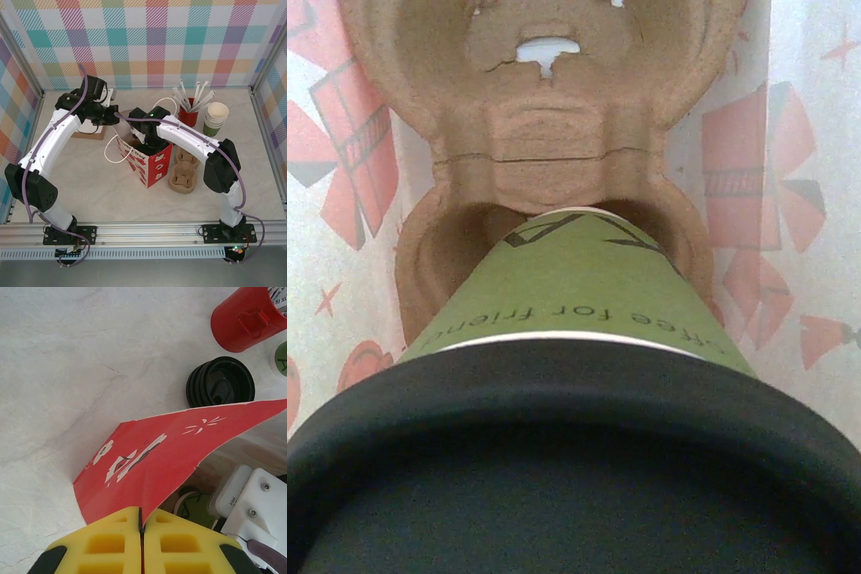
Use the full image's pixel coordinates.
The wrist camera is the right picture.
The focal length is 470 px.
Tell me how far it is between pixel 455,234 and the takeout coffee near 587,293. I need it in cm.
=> ~8.6 cm
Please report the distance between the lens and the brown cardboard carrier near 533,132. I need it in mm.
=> ~132 mm
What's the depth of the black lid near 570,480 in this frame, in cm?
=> ~4.9 cm
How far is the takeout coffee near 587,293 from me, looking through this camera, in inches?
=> ~3.0 in
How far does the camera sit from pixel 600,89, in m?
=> ~0.132 m
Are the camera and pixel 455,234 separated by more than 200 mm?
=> no
